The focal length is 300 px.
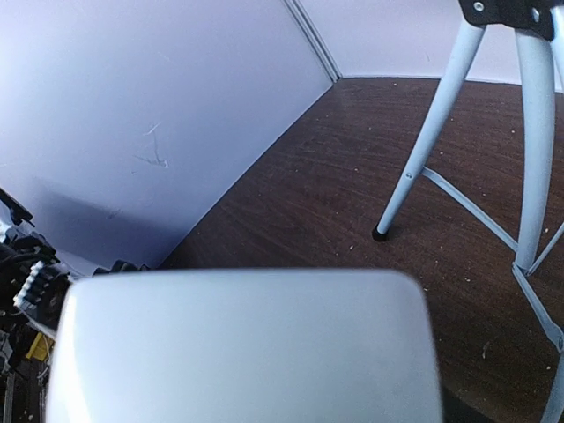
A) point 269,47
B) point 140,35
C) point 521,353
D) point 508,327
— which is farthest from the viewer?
point 269,47

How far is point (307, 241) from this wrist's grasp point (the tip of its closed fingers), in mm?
351

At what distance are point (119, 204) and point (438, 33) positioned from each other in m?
0.760

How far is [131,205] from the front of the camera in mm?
608

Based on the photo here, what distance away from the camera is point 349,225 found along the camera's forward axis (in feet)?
1.372

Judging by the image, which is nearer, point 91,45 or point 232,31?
point 91,45

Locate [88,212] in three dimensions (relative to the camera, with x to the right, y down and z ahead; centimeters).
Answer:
(-43.1, 0.7, 55.3)

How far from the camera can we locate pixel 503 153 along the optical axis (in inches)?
13.38

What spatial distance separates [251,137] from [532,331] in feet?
2.247

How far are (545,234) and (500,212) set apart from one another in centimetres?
6.3

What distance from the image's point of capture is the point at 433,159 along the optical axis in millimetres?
407

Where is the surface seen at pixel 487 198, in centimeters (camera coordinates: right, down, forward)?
(25.3, -1.4, 31.8)

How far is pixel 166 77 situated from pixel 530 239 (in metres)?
0.671

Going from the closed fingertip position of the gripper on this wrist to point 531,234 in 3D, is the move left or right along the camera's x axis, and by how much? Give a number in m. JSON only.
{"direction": "right", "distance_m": 0.187}

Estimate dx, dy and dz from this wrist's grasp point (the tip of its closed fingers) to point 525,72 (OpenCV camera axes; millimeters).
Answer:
(115, -121, 10)

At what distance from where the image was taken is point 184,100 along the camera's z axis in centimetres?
60.9

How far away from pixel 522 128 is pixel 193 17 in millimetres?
677

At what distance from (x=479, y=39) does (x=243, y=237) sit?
472 millimetres

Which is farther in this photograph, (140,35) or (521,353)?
(140,35)

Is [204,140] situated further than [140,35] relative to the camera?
Yes

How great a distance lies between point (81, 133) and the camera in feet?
1.641

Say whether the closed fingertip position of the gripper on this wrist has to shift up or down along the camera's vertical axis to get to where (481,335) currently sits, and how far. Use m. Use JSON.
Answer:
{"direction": "down", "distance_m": 0.068}

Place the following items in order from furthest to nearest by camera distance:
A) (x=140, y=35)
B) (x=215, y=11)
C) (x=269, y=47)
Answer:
1. (x=269, y=47)
2. (x=215, y=11)
3. (x=140, y=35)

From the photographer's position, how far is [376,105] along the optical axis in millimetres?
581

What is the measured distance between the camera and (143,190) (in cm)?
61.5

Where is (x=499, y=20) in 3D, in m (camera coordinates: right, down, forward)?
(0.092, -0.081, 0.088)

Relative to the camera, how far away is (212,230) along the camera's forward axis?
0.601 m
